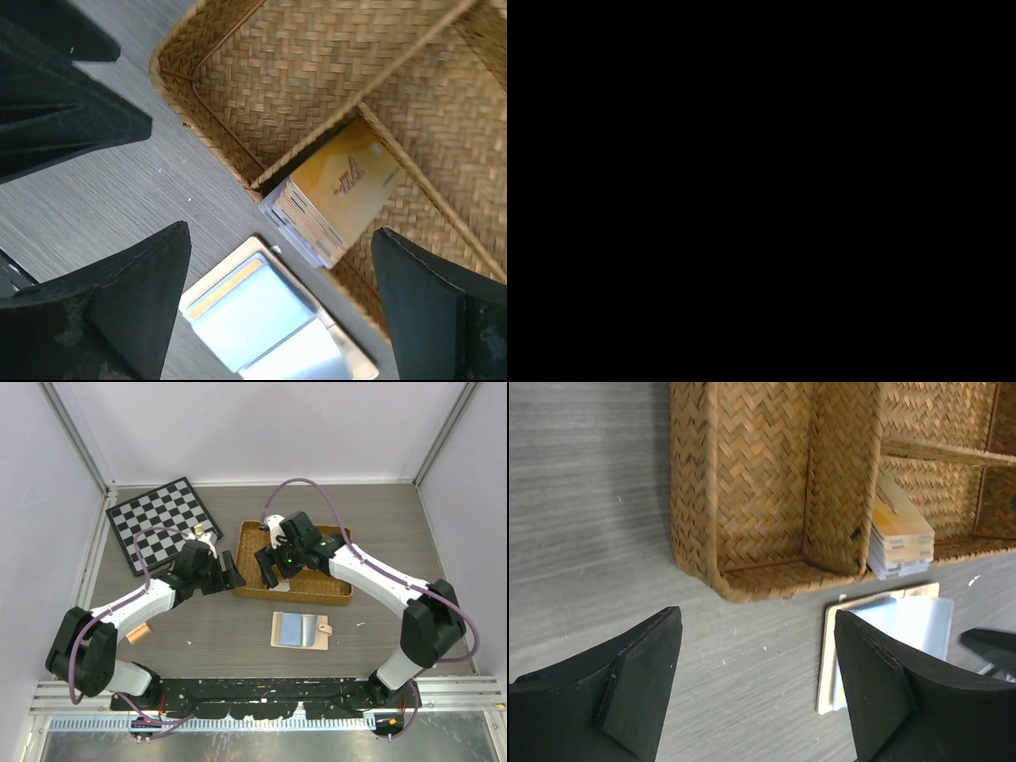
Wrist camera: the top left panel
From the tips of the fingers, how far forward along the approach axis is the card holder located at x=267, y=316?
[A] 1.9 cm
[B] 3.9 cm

A

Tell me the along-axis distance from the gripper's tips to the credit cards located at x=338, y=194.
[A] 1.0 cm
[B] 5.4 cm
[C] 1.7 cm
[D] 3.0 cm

B

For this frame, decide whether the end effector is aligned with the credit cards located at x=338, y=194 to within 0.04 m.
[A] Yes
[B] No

B

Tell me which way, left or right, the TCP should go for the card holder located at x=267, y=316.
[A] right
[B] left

B

